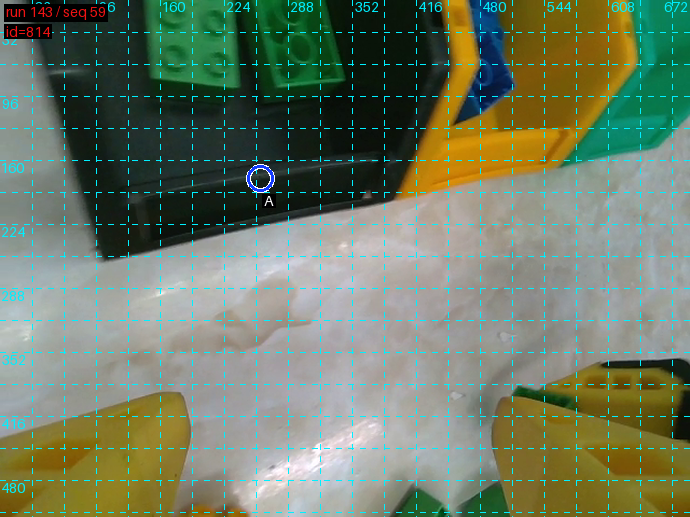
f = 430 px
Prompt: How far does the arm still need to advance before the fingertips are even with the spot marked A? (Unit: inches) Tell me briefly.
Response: 3.0 in in the pointing direction.

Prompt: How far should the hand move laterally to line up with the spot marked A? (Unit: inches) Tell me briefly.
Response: Looks like 1.1 in left.

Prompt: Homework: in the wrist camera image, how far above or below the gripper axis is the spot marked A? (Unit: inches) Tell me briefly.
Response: Estimate: 1.3 in up.

